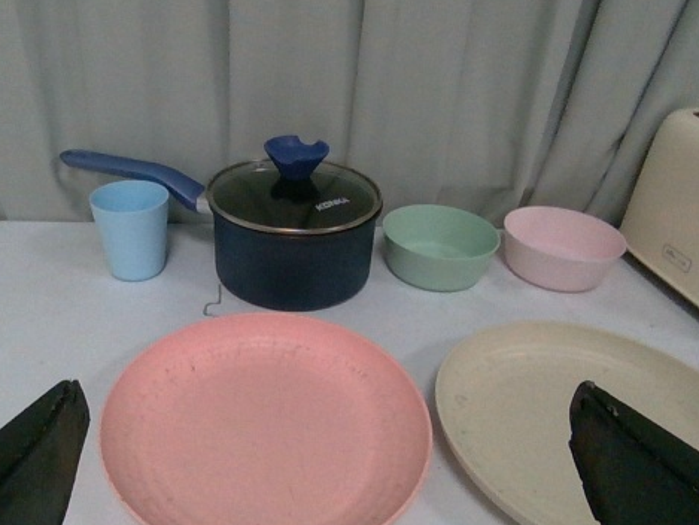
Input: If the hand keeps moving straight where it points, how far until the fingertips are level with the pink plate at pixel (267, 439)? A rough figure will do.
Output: 23 cm
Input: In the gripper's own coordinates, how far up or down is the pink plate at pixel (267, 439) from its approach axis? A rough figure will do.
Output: 26 cm down
